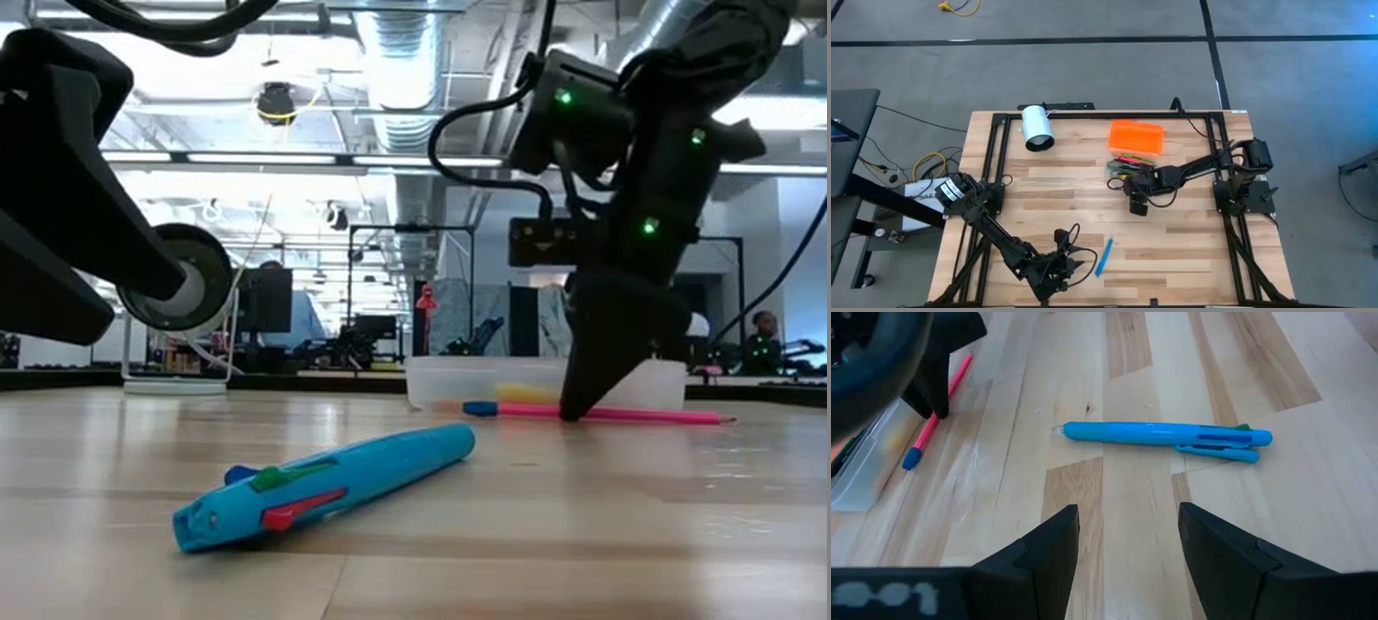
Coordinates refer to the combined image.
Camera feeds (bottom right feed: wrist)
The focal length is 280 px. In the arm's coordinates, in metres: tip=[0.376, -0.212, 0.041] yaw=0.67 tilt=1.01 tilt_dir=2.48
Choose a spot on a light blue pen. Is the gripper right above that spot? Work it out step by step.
Light blue pen: at (1163, 439)
Spot straight below the gripper: (1157, 552)
Gap right in the picture ≈ 0.014 m
Gap up in the picture ≈ 0.064 m
Picture right, in the arm's axes = (cos(yaw), sin(yaw)) = (cos(0.67), sin(0.67)) = (0.784, 0.621)
Picture up, in the arm's axes = (-sin(yaw), cos(yaw)) = (-0.621, 0.784)
Move = gap right × picture right + gap up × picture up = 0.014 × (0.784, 0.621) + 0.064 × (-0.621, 0.784) = (-0.029, 0.059) m
New position = tip + move = (0.376, -0.212) + (-0.029, 0.059) = (0.347, -0.153) m
Length of the move = √((-0.029)² + 0.059²) = 0.066 m
Lined up (within 0.02 m)? 0.066 ≥ 0.02, so no
